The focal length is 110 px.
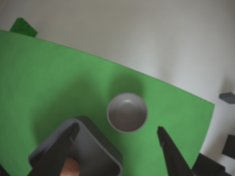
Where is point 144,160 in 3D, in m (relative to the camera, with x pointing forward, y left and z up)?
(0.223, -0.059, -0.173)

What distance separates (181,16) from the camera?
111.4 centimetres

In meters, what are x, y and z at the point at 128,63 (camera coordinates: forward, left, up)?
(1.054, -0.103, 0.233)

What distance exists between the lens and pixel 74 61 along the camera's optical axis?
0.864 ft

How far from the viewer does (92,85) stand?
25.3 cm

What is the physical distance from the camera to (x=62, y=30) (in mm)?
1157

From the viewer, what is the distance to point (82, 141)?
0.234 meters

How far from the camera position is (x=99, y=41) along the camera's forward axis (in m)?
1.102

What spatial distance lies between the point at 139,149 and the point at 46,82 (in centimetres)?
28.5

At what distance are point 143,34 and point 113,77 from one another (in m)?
1.037

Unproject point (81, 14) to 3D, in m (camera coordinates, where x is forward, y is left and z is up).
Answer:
(1.173, 0.473, 0.918)

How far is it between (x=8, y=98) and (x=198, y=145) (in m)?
0.615

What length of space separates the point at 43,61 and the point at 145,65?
3.036 ft

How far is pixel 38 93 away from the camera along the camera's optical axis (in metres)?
0.258

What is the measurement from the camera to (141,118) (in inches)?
8.79

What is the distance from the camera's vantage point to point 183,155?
217mm

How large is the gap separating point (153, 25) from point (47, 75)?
1237mm
